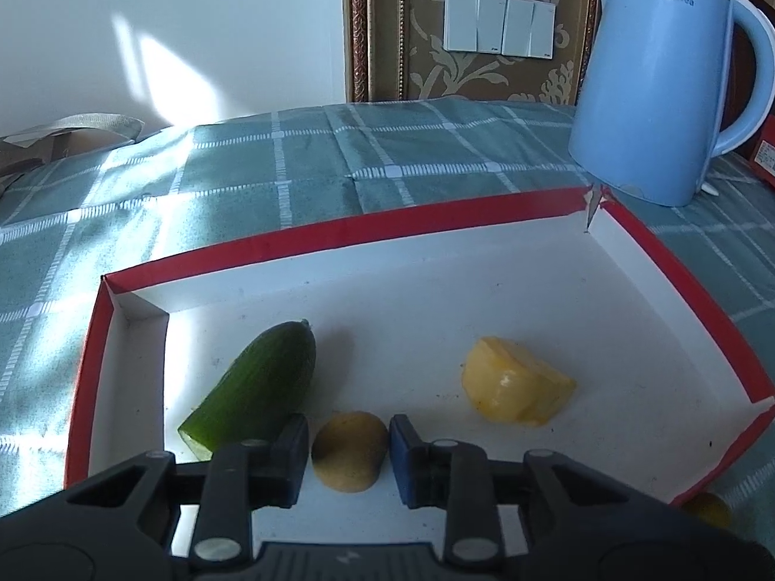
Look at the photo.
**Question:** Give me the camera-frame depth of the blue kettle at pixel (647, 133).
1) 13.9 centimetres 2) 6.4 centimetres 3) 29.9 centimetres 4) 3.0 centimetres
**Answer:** 3) 29.9 centimetres

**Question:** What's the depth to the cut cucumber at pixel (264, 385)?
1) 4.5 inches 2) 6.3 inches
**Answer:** 2) 6.3 inches

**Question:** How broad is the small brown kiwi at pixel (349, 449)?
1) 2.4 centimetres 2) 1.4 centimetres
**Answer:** 1) 2.4 centimetres

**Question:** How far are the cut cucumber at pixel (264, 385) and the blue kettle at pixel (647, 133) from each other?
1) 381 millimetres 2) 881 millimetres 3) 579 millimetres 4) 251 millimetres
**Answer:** 1) 381 millimetres

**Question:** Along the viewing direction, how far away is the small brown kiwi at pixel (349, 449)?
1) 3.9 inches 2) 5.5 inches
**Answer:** 2) 5.5 inches

